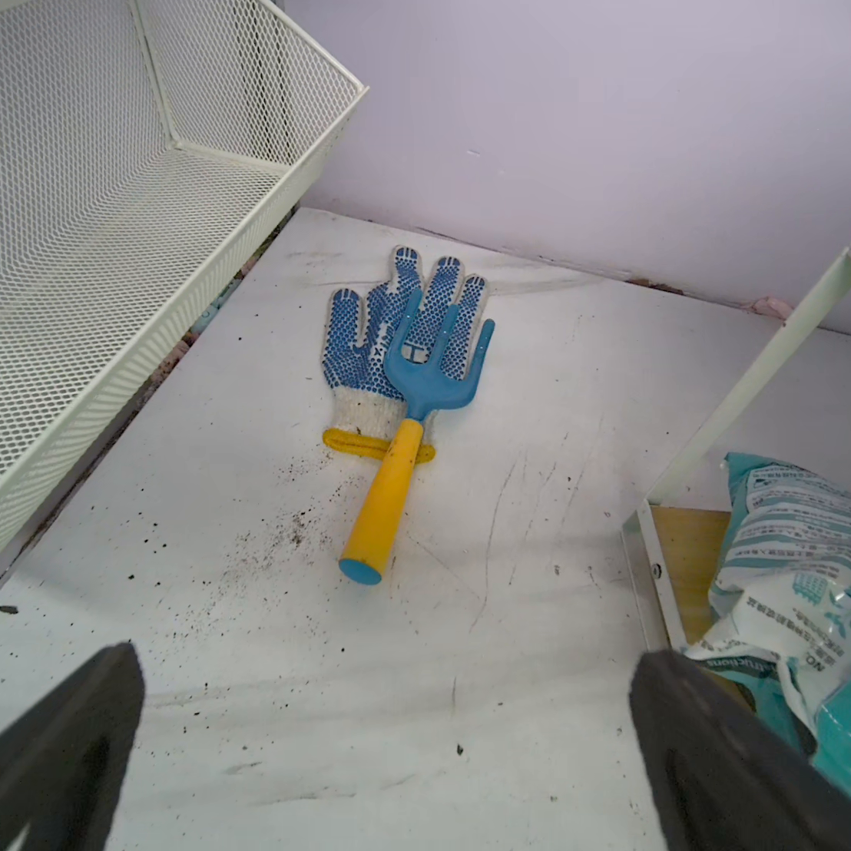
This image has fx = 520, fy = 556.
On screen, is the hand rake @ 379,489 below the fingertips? no
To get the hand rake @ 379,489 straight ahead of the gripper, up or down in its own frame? down
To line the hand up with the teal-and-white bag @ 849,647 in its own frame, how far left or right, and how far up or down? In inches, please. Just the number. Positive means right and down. (6.1, 2.6)
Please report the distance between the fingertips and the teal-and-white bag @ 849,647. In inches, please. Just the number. 7.0
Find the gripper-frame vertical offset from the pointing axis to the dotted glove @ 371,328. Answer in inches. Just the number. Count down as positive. 2.5
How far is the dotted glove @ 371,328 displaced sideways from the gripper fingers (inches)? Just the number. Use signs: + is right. -0.8
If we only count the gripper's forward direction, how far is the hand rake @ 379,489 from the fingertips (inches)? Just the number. 7.4
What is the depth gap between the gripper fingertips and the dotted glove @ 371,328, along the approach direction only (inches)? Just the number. 12.9
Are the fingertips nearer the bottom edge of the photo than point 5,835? no
